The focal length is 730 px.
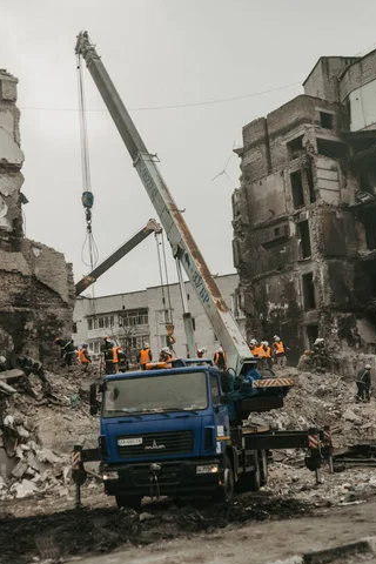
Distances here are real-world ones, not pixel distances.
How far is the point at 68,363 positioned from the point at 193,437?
14.5m

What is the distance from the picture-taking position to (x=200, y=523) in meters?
9.48

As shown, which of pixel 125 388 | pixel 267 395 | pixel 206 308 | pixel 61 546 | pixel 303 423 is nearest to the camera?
pixel 61 546

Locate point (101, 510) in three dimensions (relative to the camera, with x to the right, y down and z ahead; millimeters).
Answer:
(-1346, 3562, 11335)

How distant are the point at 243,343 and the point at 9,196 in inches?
436

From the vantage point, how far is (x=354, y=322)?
3817 centimetres

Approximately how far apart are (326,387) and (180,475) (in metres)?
16.5

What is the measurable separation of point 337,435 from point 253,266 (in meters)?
21.5

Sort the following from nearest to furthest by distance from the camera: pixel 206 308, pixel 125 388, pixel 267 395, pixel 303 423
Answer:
pixel 125 388 → pixel 267 395 → pixel 206 308 → pixel 303 423

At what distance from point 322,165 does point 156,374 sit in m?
30.1

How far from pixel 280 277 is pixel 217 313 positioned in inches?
981

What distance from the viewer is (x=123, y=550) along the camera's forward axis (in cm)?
802

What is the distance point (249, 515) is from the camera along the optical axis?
986 cm

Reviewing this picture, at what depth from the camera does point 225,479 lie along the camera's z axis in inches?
416

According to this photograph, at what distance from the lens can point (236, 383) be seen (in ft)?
43.7

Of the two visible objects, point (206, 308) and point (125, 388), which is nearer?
point (125, 388)

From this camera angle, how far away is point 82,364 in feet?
83.5

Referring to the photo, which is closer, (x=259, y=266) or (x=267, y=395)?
(x=267, y=395)

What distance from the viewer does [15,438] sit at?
15074 millimetres

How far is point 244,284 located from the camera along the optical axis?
42.1 m

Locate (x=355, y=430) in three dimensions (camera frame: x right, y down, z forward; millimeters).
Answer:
(4956, 4401, 21662)

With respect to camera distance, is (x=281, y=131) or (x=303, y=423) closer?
(x=303, y=423)

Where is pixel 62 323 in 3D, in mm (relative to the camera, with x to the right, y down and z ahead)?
(-4549, 1517, 26441)
